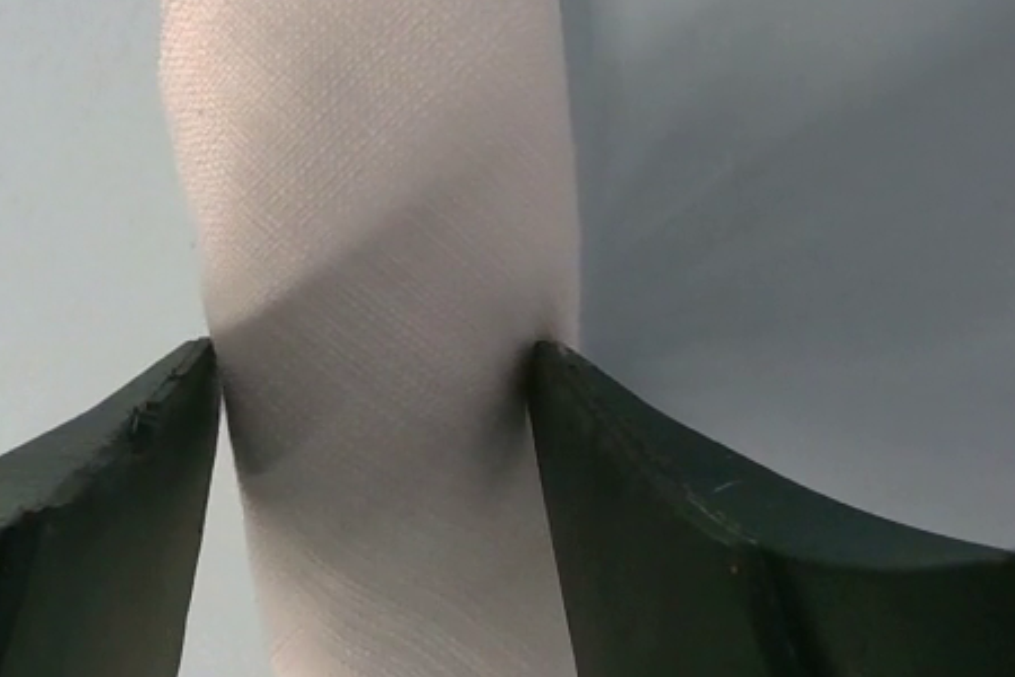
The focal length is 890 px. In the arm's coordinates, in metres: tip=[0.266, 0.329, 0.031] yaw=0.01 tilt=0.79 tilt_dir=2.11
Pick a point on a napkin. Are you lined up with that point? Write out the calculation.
Napkin: at (373, 48)
Spot straight below the gripper: (375, 356)
Error right in the picture ≈ 0.008 m
Error up in the picture ≈ 0.050 m
Picture right, in the arm's axes = (cos(yaw), sin(yaw)) = (cos(0.01), sin(0.01)) = (1.000, 0.010)
Picture up, in the arm's axes = (-sin(yaw), cos(yaw)) = (-0.010, 1.000)
Move = error right * picture right + error up * picture up = 0.008 * (1.000, 0.010) + 0.050 * (-0.010, 1.000) = (0.007, 0.050) m
Target = tip + move = (0.266, 0.329) + (0.007, 0.050) = (0.273, 0.379) m
Length of the move = sqrt(0.007^2 + 0.050^2) = 0.050 m
Lined up (within 0.02 m)? 0.050 >= 0.02, so no
